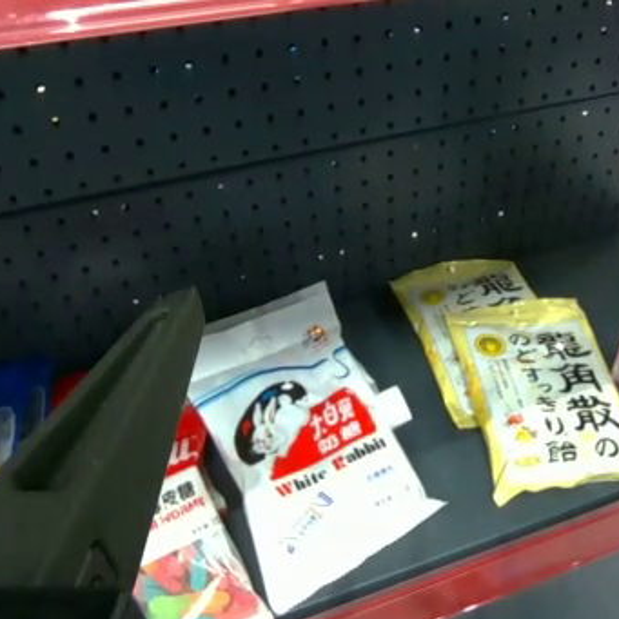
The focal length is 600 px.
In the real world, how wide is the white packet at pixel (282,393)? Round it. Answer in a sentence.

I'd say 12 centimeters.

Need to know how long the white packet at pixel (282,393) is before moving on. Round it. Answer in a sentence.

I'd guess 22 centimeters.

